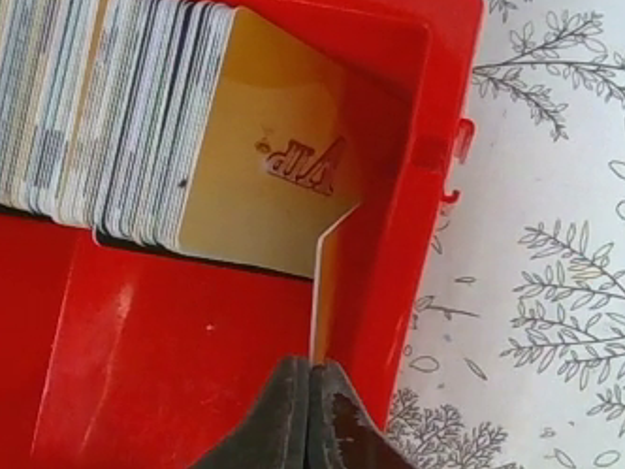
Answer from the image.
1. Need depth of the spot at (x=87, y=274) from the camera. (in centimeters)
24.9cm
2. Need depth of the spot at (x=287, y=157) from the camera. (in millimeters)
195mm
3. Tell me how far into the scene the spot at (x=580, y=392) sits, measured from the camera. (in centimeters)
23.6cm
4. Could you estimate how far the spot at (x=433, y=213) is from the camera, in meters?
0.169m
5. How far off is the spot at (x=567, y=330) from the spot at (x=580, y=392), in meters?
0.019m
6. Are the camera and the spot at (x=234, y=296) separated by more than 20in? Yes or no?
no
